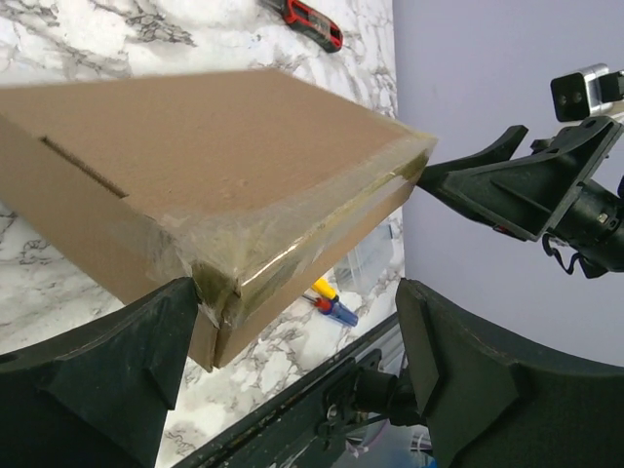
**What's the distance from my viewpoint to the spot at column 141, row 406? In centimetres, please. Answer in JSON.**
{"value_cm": 10.0}

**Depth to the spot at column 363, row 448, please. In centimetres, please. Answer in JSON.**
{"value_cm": 63.3}

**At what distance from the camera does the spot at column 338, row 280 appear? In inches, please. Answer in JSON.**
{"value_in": 22.7}

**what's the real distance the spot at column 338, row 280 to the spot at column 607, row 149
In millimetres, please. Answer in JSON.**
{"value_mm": 377}

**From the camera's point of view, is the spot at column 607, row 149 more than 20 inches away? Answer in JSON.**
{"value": false}

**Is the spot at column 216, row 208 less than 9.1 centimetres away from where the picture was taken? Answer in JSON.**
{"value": false}

